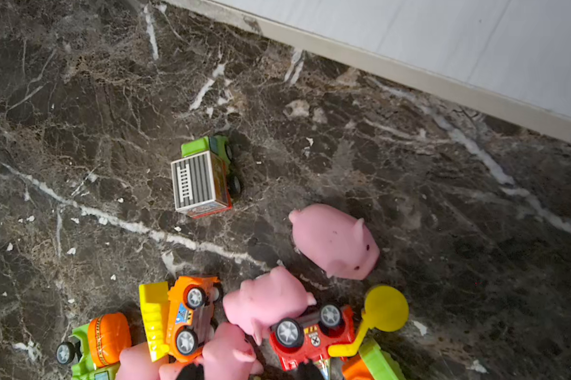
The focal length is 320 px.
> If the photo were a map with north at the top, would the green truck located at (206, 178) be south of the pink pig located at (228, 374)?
no
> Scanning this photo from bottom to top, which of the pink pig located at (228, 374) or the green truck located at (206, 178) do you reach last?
the green truck
